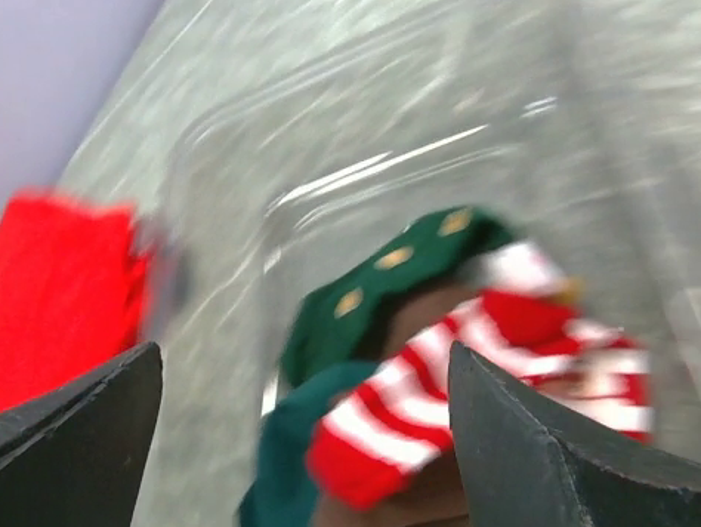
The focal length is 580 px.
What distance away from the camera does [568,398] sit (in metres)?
0.297

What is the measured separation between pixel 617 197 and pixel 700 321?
0.093 meters

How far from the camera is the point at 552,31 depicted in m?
0.458

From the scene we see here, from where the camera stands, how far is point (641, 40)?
41.8cm

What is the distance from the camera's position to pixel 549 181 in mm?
397

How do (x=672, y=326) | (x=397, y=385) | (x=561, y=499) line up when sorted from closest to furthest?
(x=561, y=499) → (x=397, y=385) → (x=672, y=326)

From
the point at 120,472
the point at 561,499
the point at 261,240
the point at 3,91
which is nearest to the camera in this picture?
the point at 561,499

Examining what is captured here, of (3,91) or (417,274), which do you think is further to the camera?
(3,91)

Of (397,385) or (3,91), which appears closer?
(397,385)

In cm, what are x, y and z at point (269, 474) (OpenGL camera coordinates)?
(-4.9, -12.9, -34.7)

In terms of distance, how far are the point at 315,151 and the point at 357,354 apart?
221mm

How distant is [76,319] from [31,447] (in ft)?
1.508

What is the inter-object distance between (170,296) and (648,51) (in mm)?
413

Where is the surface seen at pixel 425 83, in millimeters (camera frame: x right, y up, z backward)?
(62, 149, -494)

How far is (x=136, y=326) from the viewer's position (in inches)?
18.78

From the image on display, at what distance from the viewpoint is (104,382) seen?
4.35 inches

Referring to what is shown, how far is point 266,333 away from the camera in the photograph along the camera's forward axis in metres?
0.446

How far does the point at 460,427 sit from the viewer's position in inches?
5.23

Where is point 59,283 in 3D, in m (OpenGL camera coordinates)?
(-0.274, -0.019, -0.532)

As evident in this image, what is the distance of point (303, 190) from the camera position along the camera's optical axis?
50.2cm

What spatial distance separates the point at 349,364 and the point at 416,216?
5.54 inches

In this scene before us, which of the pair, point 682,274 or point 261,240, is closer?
point 682,274

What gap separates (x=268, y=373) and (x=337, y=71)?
29.6 centimetres
